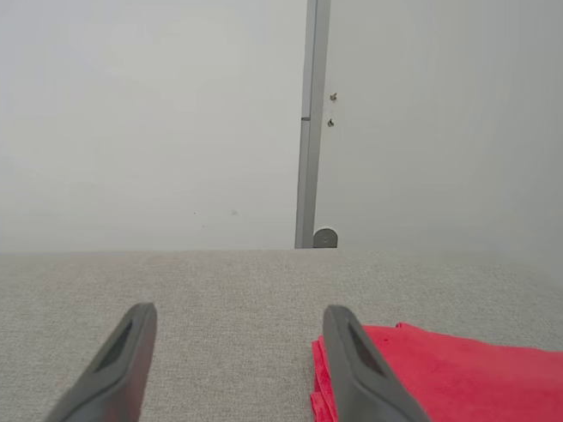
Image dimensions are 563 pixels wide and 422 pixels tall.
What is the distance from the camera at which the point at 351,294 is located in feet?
1.256

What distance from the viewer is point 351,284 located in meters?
0.401

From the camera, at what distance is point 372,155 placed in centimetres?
71.9

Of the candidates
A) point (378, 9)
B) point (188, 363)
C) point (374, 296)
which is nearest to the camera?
point (188, 363)

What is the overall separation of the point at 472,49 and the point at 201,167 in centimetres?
43.5

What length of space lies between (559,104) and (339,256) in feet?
1.635

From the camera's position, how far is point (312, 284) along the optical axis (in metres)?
0.395

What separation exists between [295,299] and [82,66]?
0.445 metres

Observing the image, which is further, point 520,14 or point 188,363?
point 520,14

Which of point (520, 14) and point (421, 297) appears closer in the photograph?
point (421, 297)

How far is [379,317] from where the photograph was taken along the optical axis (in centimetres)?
35.3

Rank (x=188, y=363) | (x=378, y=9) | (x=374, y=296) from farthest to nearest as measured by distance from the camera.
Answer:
1. (x=378, y=9)
2. (x=374, y=296)
3. (x=188, y=363)

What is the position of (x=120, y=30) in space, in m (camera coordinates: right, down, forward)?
(-0.213, -0.239, 0.554)

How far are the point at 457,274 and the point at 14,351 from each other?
40.4cm

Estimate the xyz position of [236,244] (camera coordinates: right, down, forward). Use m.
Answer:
(-0.075, 0.058, 0.704)

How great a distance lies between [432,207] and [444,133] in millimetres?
131

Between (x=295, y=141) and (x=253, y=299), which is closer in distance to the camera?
(x=253, y=299)

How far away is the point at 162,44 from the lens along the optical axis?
56.8 centimetres

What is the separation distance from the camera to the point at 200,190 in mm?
659

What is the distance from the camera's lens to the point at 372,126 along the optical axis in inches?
27.50

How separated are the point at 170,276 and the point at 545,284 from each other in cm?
36.7

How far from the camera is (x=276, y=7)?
0.565 m

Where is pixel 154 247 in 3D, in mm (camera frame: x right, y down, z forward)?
(-213, 62, 693)
